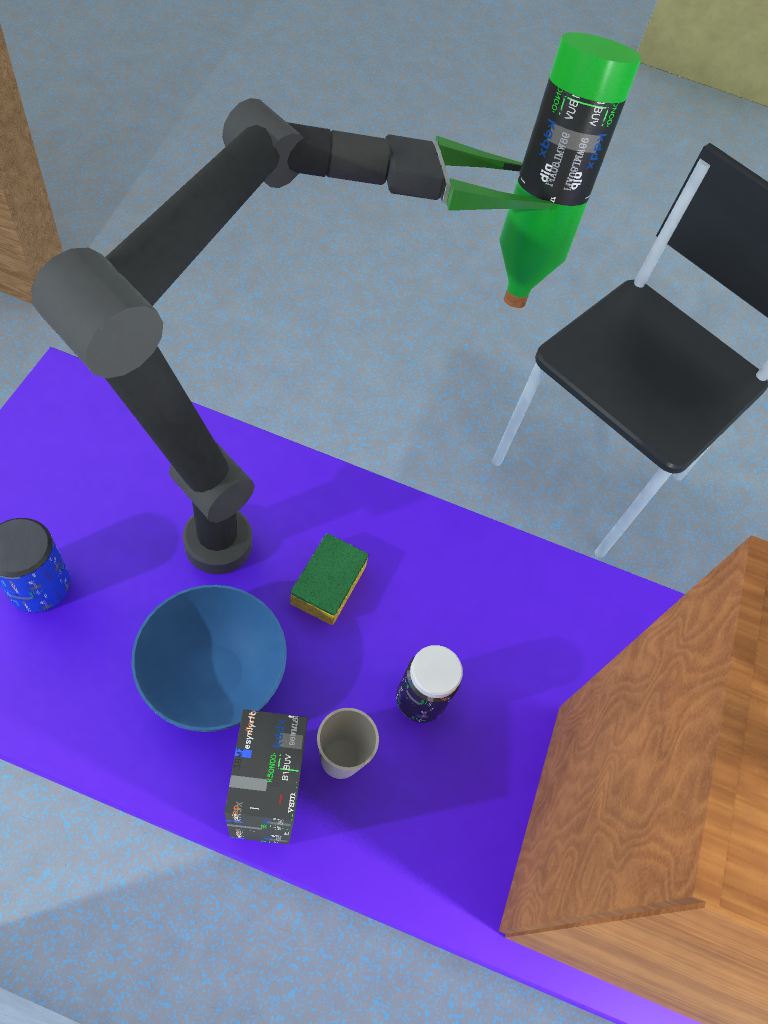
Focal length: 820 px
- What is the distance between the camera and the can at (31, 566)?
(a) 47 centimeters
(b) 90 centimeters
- b
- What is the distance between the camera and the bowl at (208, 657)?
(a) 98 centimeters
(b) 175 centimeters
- a
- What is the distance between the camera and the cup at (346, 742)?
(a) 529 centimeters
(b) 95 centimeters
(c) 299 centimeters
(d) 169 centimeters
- b
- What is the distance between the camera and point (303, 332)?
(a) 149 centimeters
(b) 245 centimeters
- b
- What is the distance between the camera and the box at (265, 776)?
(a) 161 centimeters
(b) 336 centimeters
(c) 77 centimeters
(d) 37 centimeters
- c
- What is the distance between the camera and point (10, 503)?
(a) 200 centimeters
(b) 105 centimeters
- b
